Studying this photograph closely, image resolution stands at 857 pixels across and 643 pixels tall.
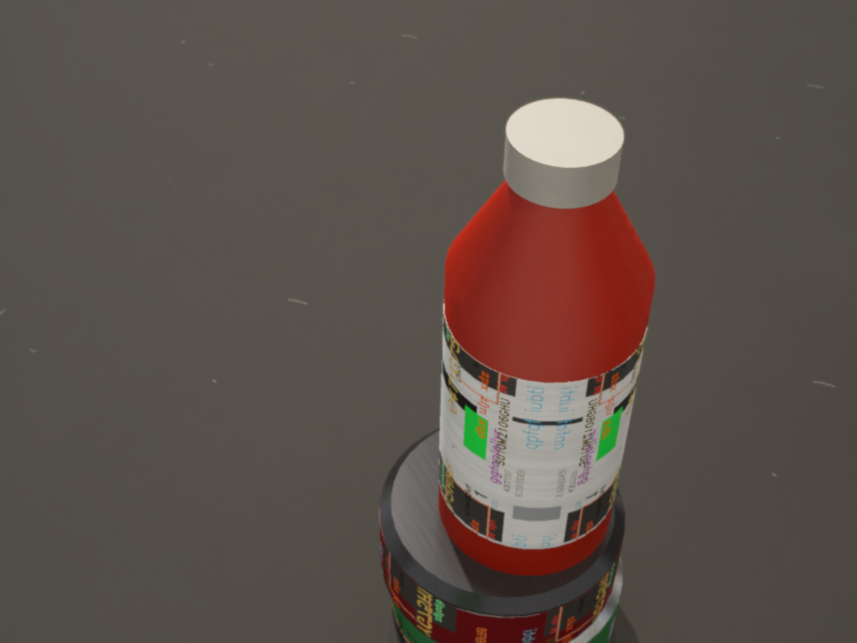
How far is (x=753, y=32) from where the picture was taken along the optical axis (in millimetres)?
779

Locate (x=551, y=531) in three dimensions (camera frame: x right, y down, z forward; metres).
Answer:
(0.039, 0.066, 0.384)

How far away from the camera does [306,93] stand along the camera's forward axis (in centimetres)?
72.3

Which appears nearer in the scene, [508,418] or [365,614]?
[508,418]

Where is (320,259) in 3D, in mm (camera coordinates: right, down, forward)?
(-55, -31, 617)

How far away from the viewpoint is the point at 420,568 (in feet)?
1.32

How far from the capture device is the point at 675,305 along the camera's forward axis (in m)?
0.60

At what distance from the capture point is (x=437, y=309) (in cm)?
59.2

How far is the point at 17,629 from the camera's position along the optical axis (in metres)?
0.46

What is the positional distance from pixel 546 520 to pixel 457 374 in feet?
0.19

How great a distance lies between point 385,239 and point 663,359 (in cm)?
15.6

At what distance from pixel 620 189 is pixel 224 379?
0.24m

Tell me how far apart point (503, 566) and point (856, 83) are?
1.539 ft

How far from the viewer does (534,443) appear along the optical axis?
354mm

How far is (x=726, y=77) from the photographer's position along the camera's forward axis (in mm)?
741

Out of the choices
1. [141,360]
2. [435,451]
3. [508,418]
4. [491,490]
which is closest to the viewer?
[508,418]

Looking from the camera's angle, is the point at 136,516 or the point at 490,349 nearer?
the point at 490,349
